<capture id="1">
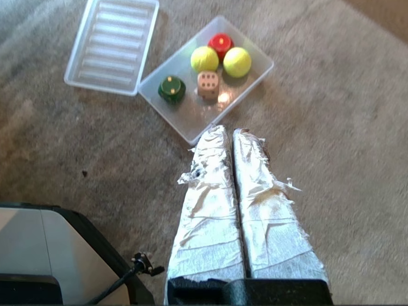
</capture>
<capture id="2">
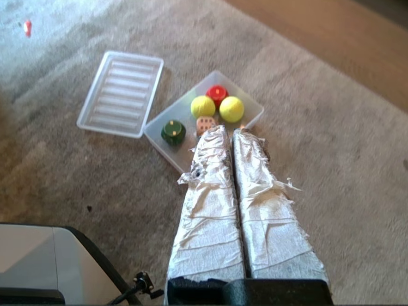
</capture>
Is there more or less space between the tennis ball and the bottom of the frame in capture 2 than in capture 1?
less
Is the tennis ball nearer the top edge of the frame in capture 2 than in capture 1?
no
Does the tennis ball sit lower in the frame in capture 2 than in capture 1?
yes
